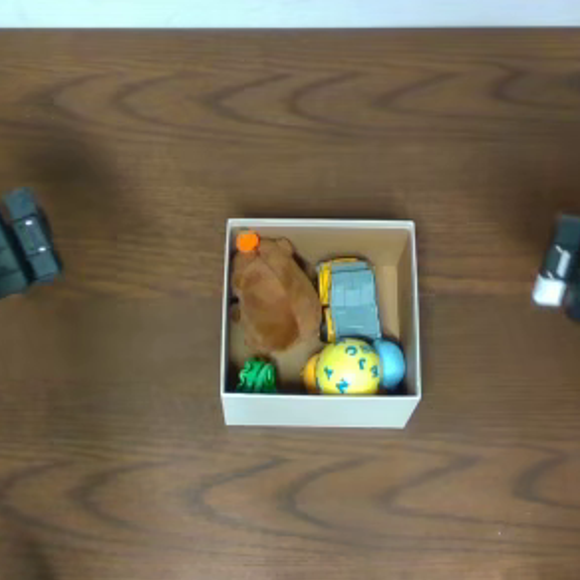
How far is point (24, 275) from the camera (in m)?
0.65
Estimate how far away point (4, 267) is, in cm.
64.6
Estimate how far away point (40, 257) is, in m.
0.66
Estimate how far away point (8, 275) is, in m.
0.65
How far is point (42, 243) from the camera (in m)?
0.66
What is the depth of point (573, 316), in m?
0.65
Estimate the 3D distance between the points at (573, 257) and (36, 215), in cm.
38.9
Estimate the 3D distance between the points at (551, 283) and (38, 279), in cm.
37.9
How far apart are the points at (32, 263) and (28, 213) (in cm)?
3.6
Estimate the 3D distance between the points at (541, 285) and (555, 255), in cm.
2.8
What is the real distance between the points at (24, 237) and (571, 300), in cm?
39.8
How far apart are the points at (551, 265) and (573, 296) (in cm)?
2.8
